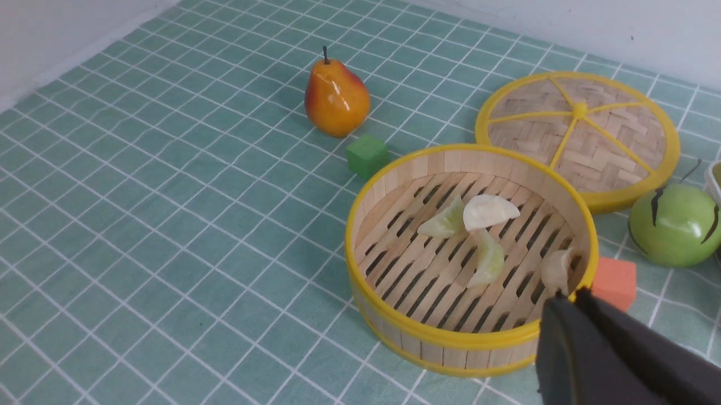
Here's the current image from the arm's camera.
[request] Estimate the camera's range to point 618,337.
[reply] Looks like 0.092 m.
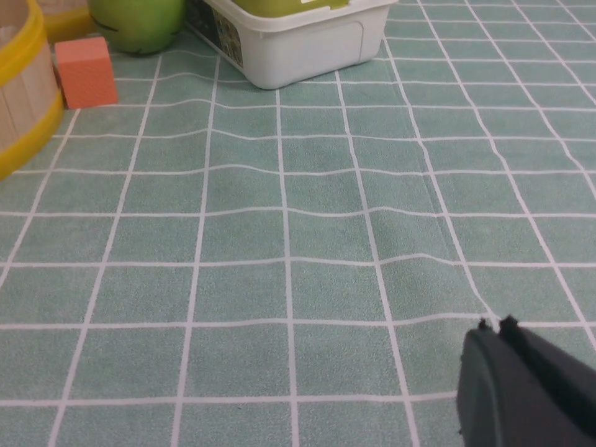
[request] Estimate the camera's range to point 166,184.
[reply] Looks like 0.342 m.
